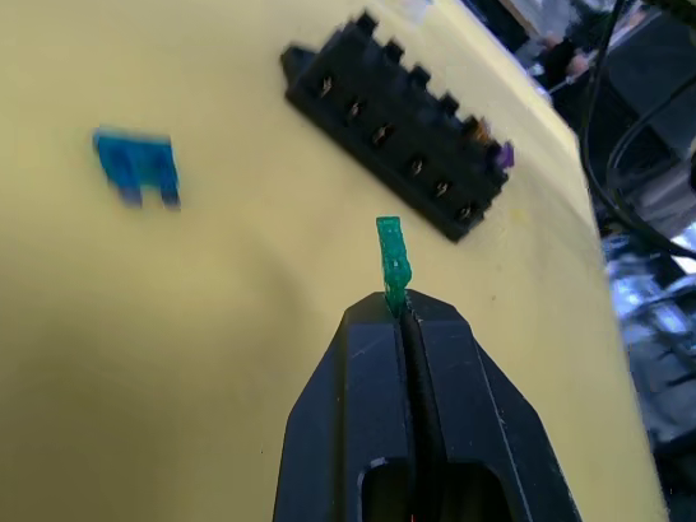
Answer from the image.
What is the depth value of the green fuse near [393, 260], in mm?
about 107 mm
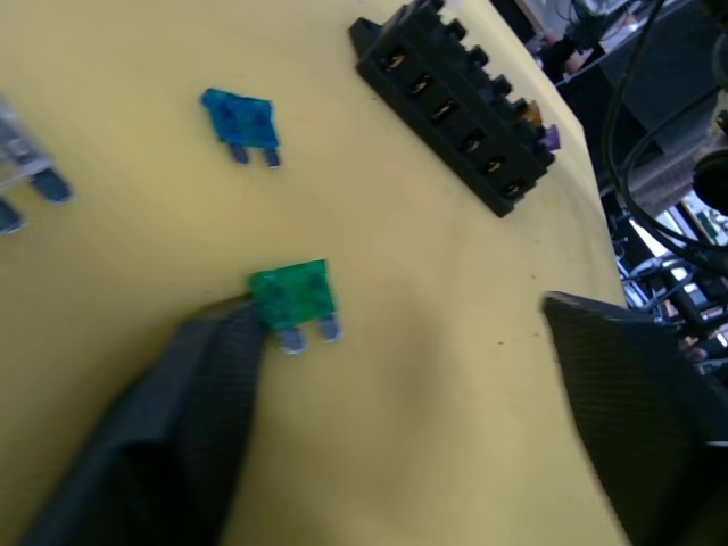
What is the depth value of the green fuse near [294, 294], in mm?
about 97 mm
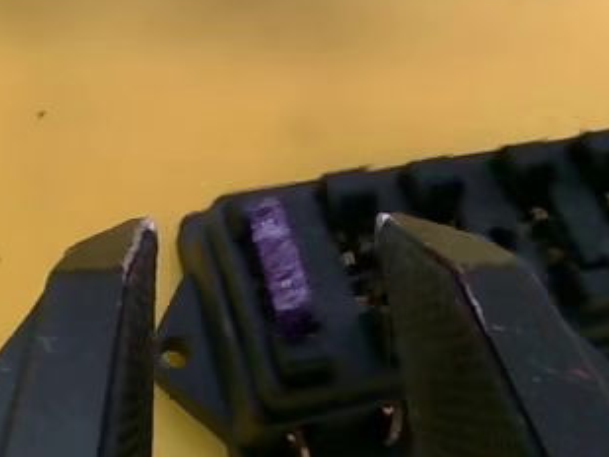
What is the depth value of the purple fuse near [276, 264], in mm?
about 126 mm
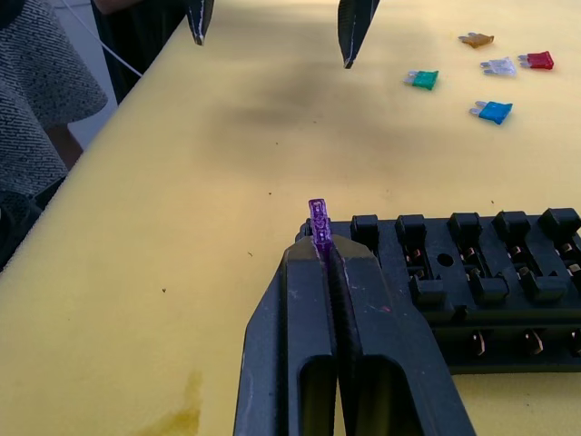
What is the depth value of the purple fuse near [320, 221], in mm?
about 108 mm
